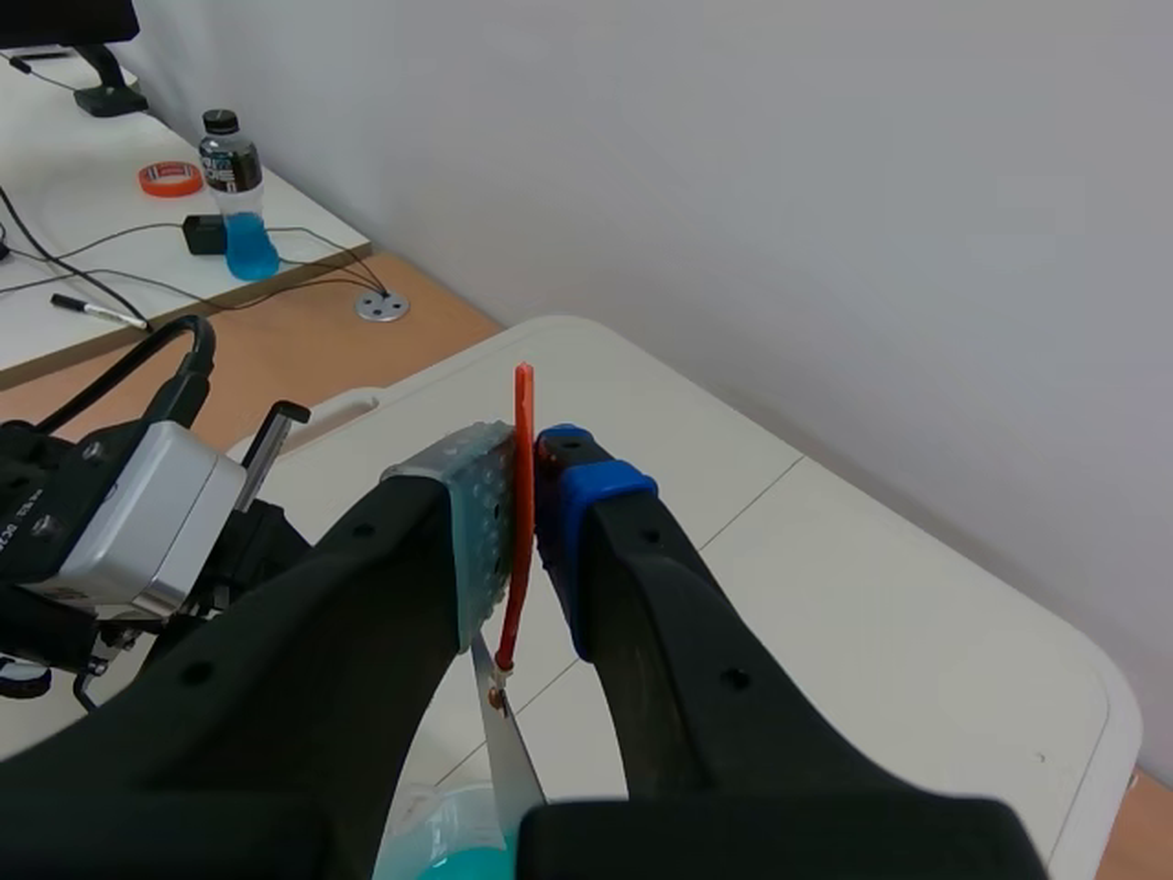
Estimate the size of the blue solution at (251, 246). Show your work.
Actual span ≈ 8.9 cm
Endpoints: (250, 212), (253, 278)
Apparent span = √((253 - 250)² + (278 - 212)²) = 66 px
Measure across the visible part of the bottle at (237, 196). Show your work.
Actual span ≈ 22.2 cm
Endpoints: (220, 110), (254, 279)
Apparent span = √((254 - 220)² + (279 - 110)²) = 172 px
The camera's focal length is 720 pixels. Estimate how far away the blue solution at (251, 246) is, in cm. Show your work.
Distance = focal length · actual span / apparent span = 720 · 8.9 / 66 = 97.1 cm
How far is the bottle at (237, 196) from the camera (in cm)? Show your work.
Distance = focal length · actual span / apparent span = 720 · 22.2 / 172 = 92.9 cm
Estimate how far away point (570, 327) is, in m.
0.664
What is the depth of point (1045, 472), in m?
0.591
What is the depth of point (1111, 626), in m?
0.616
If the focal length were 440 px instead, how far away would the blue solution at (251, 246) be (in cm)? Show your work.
Distance = focal length · actual span / apparent span = 440 · 8.9 / 66 = 59.3 cm
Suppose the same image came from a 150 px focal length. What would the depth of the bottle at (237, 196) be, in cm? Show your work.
Distance = focal length · actual span / apparent span = 150 · 22.2 / 172 = 19.4 cm
